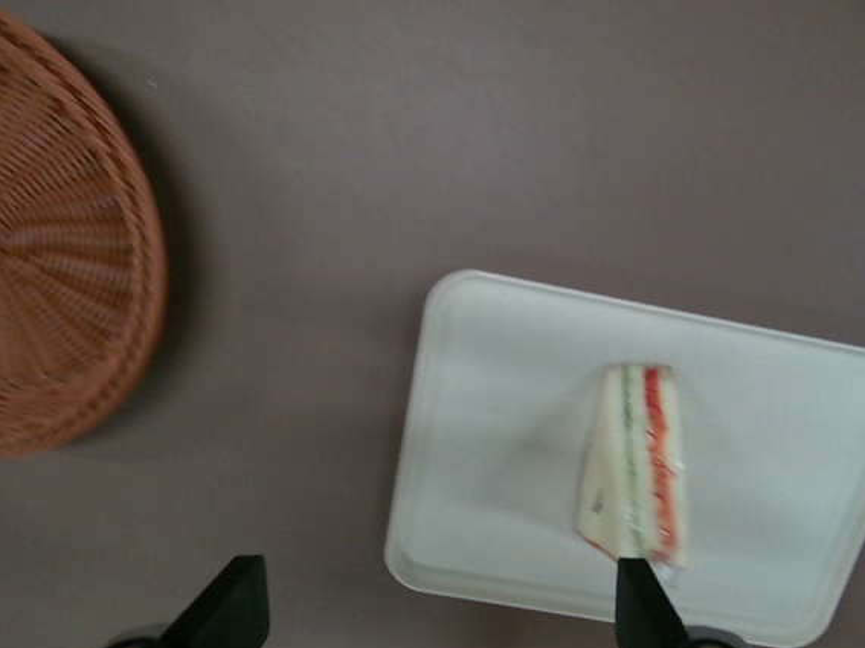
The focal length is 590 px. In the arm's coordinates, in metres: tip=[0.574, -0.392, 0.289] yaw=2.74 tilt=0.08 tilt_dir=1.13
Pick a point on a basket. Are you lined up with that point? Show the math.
Basket: pixel (81, 247)
Where the gripper would land: (473, 350)
Gap right in the picture ≈ -0.268 m
Gap up in the picture ≈ 0.078 m
Picture right, in the arm's axes = (cos(yaw), sin(yaw)) = (cos(2.74), sin(2.74)) = (-0.920, 0.391)
Picture up, in the arm's axes = (-sin(yaw), cos(yaw)) = (-0.391, -0.920)
Move = gap right × picture right + gap up × picture up = -0.268 × (-0.920, 0.391) + 0.078 × (-0.391, -0.920) = (0.216, -0.177) m
Target = tip + move = (0.574, -0.392) + (0.216, -0.177) = (0.790, -0.569) m
Distance to move = √(0.216² + (-0.177)²) = 0.279 m
Lined up (within 0.02 m)? 0.279 ≥ 0.02, so no
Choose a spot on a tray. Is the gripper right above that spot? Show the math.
Tray: pixel (797, 420)
Where the gripper would land: (473, 350)
Gap right in the picture ≈ 0.250 m
Gap up in the picture ≈ -0.058 m
Picture right, in the arm's axes = (cos(yaw), sin(yaw)) = (cos(2.74), sin(2.74)) = (-0.920, 0.391)
Picture up, in the arm's axes = (-sin(yaw), cos(yaw)) = (-0.391, -0.920)
Move = gap right × picture right + gap up × picture up = 0.250 × (-0.920, 0.391) + (-0.058) × (-0.391, -0.920) = (-0.207, 0.151) m
Target = tip + move = (0.574, -0.392) + (-0.207, 0.151) = (0.367, -0.241) m
Distance to move = √((-0.207)² + 0.151²) = 0.256 m
Lined up (within 0.02 m)? 0.256 ≥ 0.02, so no
